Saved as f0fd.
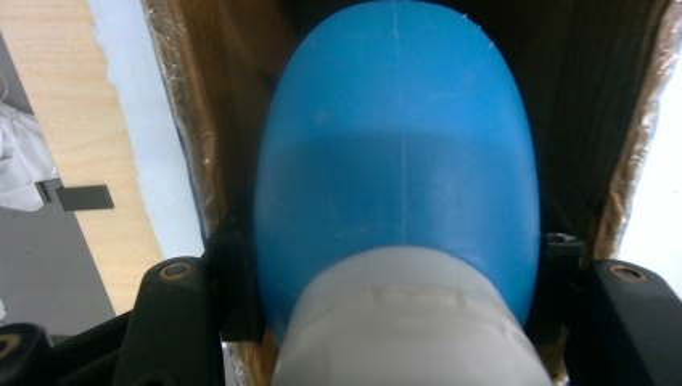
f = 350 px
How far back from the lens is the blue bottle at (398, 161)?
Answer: 7 centimeters
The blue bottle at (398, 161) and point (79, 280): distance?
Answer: 142 centimeters
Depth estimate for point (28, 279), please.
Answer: 115 centimeters
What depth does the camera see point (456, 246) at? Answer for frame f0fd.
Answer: 7 centimeters
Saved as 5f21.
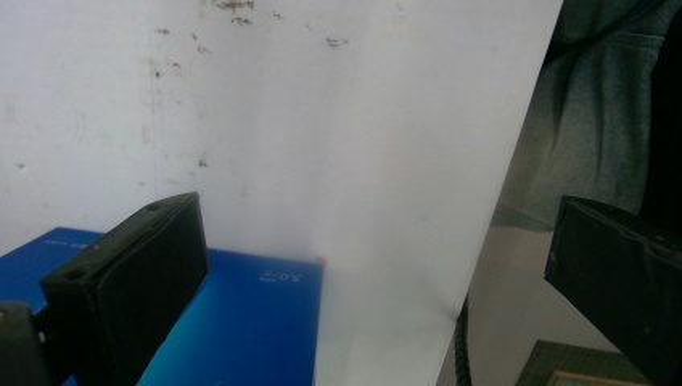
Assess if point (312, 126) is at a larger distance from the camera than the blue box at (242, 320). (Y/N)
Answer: Y
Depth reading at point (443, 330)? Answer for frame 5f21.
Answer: 36 centimeters
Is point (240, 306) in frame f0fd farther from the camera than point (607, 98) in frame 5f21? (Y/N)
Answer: N
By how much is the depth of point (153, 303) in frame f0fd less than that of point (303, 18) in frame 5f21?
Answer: 19 centimeters
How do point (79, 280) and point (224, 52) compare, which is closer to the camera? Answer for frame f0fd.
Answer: Point (224, 52)
